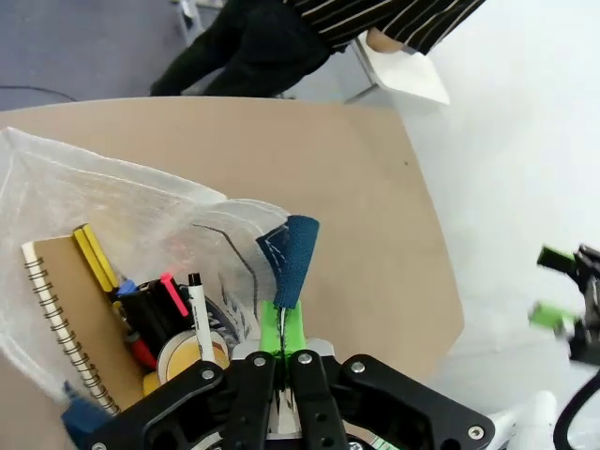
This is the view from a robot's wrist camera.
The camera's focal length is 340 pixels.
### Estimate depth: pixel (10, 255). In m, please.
approximately 0.239 meters

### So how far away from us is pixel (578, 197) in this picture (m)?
approximately 0.958 meters

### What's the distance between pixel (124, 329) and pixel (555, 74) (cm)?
approximately 146.8 centimeters

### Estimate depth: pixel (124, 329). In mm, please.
approximately 268 millimeters

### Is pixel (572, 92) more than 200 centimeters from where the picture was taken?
no

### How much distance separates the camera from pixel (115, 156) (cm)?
approximately 33.8 centimeters

